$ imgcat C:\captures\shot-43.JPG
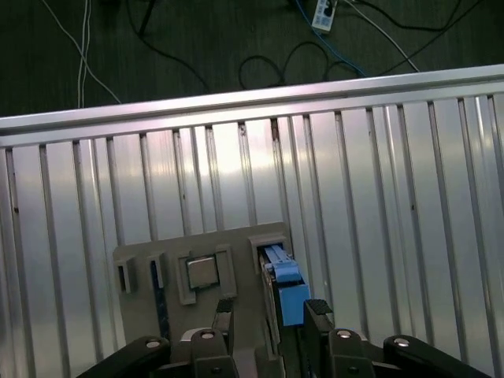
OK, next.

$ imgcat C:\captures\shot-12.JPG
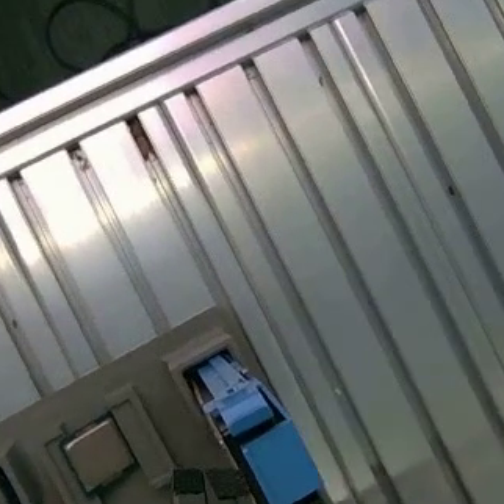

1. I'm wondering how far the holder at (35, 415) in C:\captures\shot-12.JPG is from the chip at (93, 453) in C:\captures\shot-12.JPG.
Around 41 mm.
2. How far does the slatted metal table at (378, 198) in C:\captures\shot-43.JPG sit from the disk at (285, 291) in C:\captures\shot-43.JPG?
About 226 mm, straight-line.
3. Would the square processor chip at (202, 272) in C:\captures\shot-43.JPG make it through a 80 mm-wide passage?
yes
